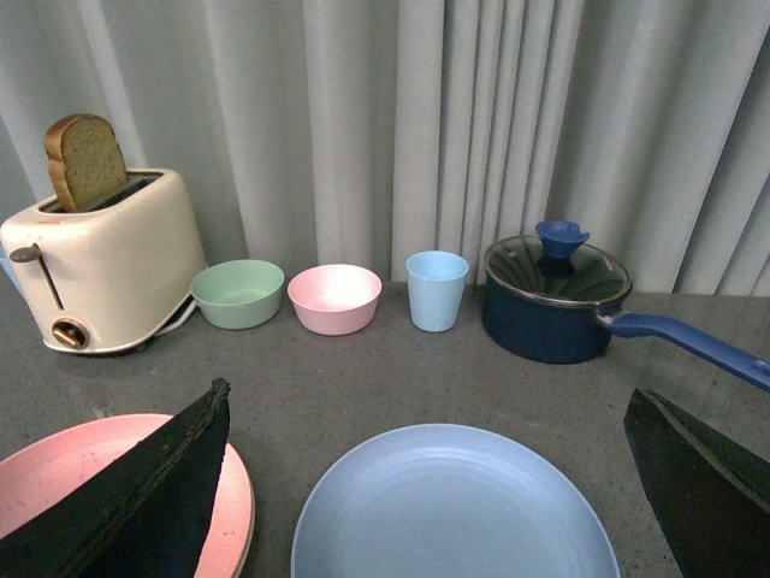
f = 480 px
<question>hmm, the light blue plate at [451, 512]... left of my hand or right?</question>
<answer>right</answer>
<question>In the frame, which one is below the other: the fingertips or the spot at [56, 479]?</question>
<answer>the spot at [56, 479]</answer>
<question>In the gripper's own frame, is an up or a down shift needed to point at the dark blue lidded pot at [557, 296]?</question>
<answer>down</answer>
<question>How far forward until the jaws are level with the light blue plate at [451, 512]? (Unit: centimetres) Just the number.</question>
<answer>16.4</answer>
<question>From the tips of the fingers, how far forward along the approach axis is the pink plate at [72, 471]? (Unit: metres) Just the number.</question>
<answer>0.189</answer>
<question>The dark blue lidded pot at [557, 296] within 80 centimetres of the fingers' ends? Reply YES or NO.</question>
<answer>YES</answer>
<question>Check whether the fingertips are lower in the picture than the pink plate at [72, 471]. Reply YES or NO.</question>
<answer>NO</answer>
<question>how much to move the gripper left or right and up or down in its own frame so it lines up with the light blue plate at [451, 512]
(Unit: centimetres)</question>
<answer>right: 4.4, then down: 26.7</answer>
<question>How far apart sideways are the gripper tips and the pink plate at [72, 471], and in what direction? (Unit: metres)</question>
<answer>left: 0.266</answer>
